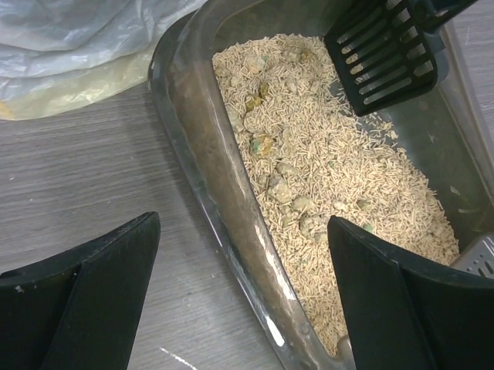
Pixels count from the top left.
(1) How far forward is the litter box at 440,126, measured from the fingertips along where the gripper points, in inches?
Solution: About 6.3 in.
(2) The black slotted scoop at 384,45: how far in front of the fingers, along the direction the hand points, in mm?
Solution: Roughly 185 mm ahead of the tips.
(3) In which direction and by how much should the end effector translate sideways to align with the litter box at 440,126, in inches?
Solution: Around 7.8 in to the right.
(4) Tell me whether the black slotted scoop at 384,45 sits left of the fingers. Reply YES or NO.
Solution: NO
